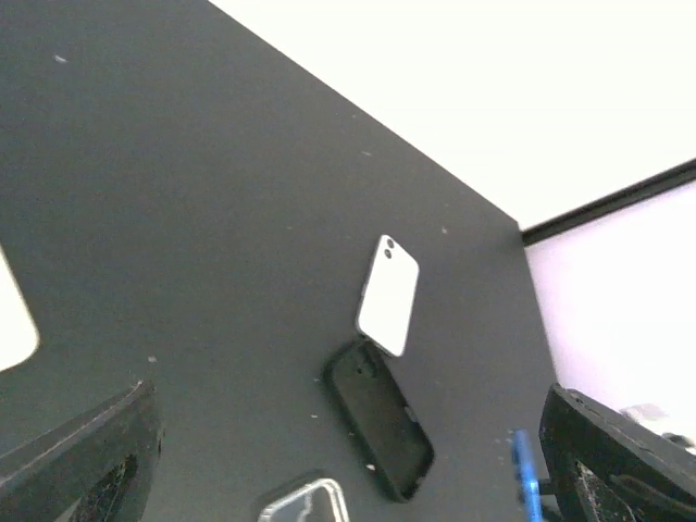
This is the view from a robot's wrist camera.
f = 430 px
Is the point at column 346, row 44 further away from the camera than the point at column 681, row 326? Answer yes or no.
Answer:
No.
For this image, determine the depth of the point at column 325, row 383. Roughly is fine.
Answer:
40 cm.
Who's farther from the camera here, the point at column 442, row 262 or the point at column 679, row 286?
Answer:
The point at column 679, row 286.
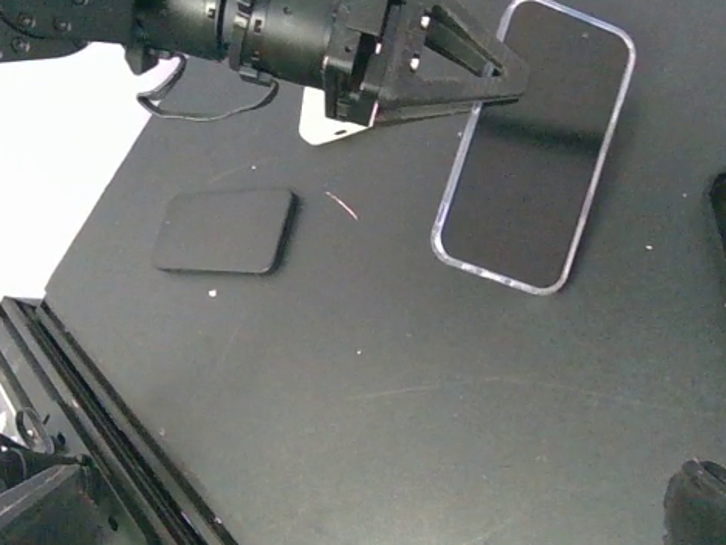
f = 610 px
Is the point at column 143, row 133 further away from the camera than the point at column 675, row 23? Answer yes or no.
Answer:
Yes.
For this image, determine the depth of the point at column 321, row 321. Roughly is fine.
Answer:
41 cm.
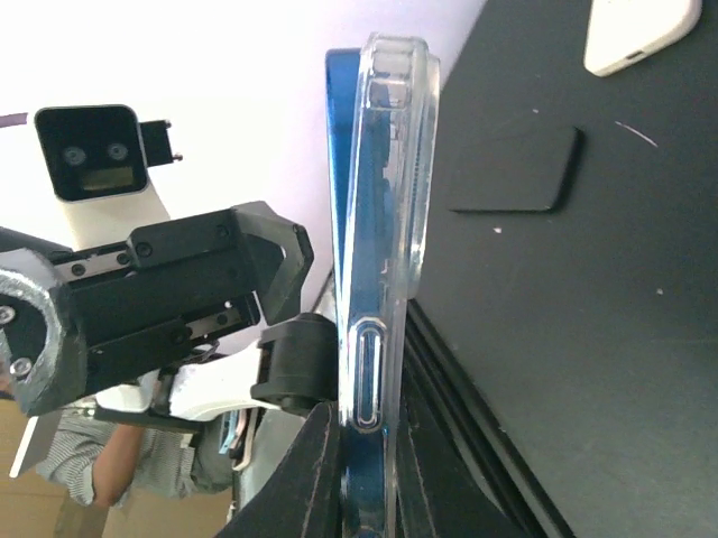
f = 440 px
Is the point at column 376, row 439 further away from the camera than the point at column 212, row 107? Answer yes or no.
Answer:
No.
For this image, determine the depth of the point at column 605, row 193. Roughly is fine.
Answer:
31 cm.
